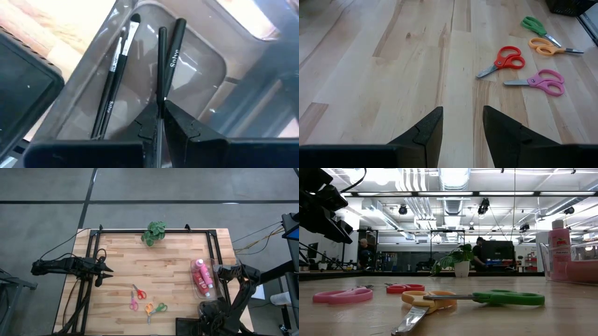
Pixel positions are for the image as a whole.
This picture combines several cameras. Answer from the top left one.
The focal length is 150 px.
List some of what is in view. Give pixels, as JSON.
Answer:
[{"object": "thin dark brush", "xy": [160, 61]}, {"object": "clear bin", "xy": [205, 65]}]

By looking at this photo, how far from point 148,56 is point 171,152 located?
87 mm

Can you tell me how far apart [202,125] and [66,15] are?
0.446 feet

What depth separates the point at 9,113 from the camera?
12.8 centimetres

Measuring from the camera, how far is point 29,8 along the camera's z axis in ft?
0.402

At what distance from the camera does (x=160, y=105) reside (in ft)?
0.342

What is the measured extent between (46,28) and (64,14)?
19mm

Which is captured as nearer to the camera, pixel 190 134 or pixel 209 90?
pixel 190 134

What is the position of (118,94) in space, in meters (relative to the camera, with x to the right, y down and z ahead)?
(-0.029, 0.011, 0.148)

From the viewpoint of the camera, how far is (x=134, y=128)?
0.067 metres

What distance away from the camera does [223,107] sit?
0.561ft

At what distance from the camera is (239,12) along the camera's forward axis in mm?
148

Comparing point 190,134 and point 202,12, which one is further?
point 202,12

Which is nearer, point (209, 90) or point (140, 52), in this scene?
point (140, 52)

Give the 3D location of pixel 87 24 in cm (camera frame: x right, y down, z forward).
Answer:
(-5.4, -5.2, 13.2)

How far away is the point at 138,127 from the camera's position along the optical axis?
0.222 ft

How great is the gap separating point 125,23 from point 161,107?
81 millimetres

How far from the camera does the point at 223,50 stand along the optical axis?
0.157 m
